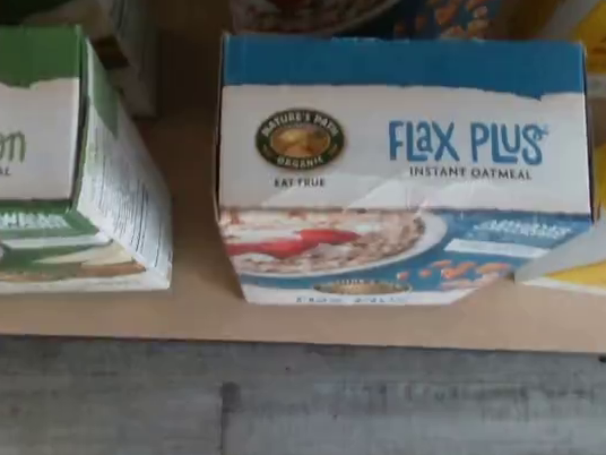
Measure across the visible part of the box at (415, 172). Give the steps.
True span ≈ 12.0 cm
Edges: (220, 168), (588, 176)
Apparent span = √((588 - 220)² + (176 - 168)²) = 368 px
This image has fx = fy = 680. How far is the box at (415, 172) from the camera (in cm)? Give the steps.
Depth = focal length · true span / apparent span = 680 · 12.0 / 368 = 22.2 cm
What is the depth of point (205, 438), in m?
0.484
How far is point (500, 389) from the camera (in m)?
0.490
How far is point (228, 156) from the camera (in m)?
0.224
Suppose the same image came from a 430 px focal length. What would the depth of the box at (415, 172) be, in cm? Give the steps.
Depth = focal length · true span / apparent span = 430 · 12.0 / 368 = 14.0 cm
